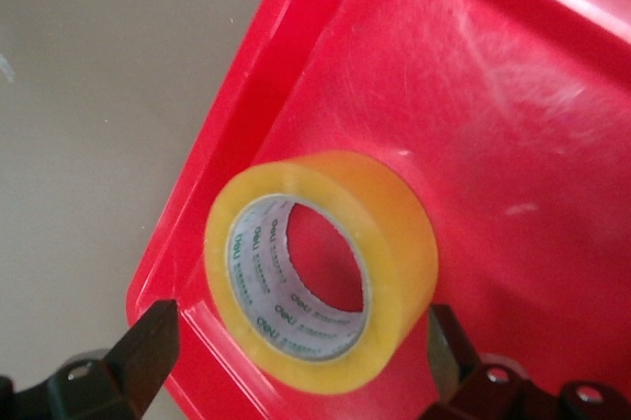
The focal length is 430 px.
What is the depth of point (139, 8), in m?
0.296
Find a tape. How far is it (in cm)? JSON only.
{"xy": [324, 349], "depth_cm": 20.7}
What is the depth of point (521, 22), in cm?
17.5
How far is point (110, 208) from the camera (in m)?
0.346
